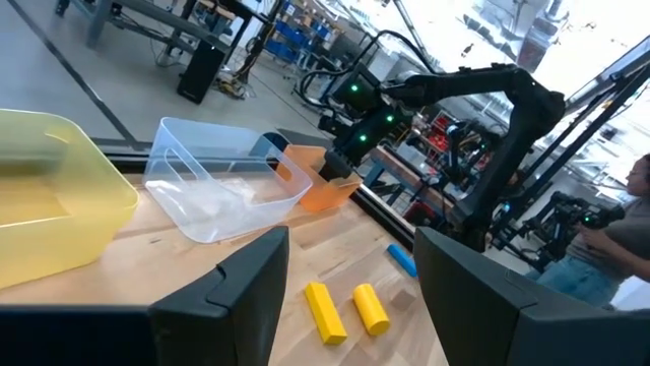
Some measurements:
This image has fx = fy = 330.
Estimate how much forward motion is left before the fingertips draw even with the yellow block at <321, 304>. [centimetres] 21.5 centimetres.
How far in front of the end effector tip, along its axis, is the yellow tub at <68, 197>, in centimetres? 17.8 centimetres.
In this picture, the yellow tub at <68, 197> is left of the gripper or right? Left.
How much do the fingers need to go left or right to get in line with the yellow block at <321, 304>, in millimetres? Left 18 millimetres.
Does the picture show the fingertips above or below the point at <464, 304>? Above.
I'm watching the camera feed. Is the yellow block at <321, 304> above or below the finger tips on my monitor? Below.
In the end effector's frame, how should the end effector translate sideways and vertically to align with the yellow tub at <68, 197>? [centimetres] Left 24.7 centimetres, then down 5.6 centimetres.
